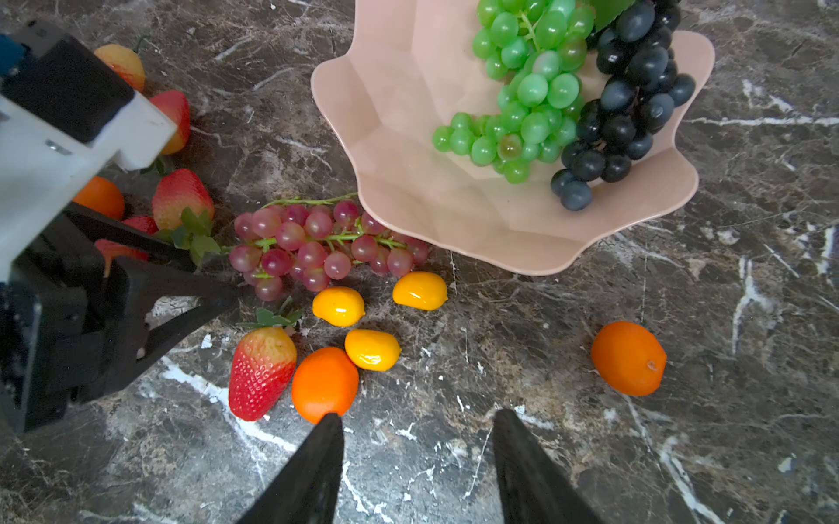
Query: Want the tangerine at x=627, y=352 closer to the image centre? Push it from which side, right or left?
Result: right
Query: From the camera's view, the tangerine at x=627, y=352 is on which side of the strawberry at x=266, y=352: left or right?
Result: right
